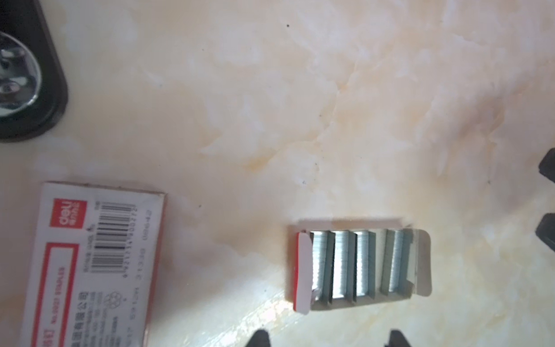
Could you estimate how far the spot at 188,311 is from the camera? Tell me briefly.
About 146 millimeters.

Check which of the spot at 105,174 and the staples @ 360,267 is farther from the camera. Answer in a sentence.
It would be the staples @ 360,267.

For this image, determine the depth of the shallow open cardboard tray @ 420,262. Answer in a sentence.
It's about 177 millimeters away.

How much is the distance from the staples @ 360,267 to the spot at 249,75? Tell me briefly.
115 millimeters or so.

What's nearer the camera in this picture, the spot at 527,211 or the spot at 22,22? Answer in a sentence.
The spot at 22,22 is closer to the camera.

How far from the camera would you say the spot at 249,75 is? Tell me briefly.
Close to 154 millimeters.

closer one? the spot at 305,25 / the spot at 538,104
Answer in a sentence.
The spot at 305,25 is nearer.

